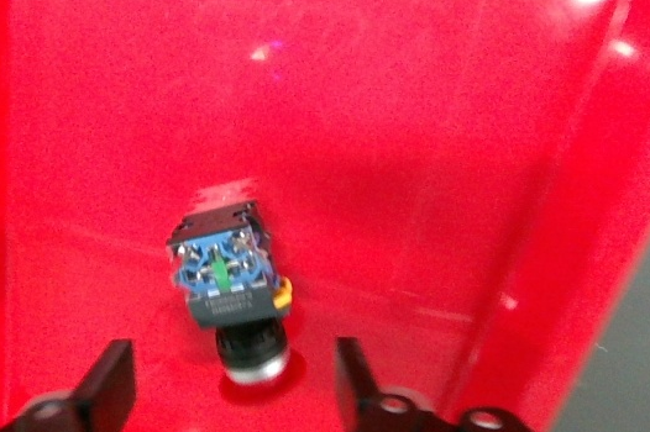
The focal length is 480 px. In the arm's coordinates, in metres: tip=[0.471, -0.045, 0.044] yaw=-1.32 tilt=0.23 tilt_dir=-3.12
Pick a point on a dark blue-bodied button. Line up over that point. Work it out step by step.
Dark blue-bodied button: pixel (227, 283)
Spot straight below the gripper: (241, 343)
Gap right in the image ≈ -0.004 m
Gap up in the image ≈ 0.026 m
Image right, in the arm's axes = (cos(yaw), sin(yaw)) = (cos(-1.32), sin(-1.32)) = (0.248, -0.969)
Image up, in the arm's axes = (-sin(yaw), cos(yaw)) = (0.969, 0.248)
Move = gap right · image right + gap up · image up = -0.004 · (0.248, -0.969) + 0.026 · (0.969, 0.248) = (0.024, 0.010) m
Goal = tip + move = (0.471, -0.045) + (0.024, 0.010) = (0.495, -0.035) m
Length of the move = √(0.024² + 0.010²) = 0.026 m
Lined up before the move (within 0.02 m)? 0.026 ≥ 0.02, so no
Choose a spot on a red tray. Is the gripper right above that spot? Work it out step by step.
Red tray: pixel (89, 83)
Spot straight below the gripper: (241, 343)
Gap right in the image ≈ -0.059 m
Gap up in the image ≈ 0.097 m
Image right, in the arm's axes = (cos(yaw), sin(yaw)) = (cos(-1.32), sin(-1.32)) = (0.248, -0.969)
Image up, in the arm's axes = (-sin(yaw), cos(yaw)) = (0.969, 0.248)
Move = gap right · image right + gap up · image up = -0.059 · (0.248, -0.969) + 0.097 · (0.969, 0.248) = (0.079, 0.081) m
Goal = tip + move = (0.471, -0.045) + (0.079, 0.081) = (0.550, 0.036) m
Length of the move = √(0.079² + 0.081²) = 0.113 m
Lined up (within 0.02 m)? 0.113 ≥ 0.02, so no
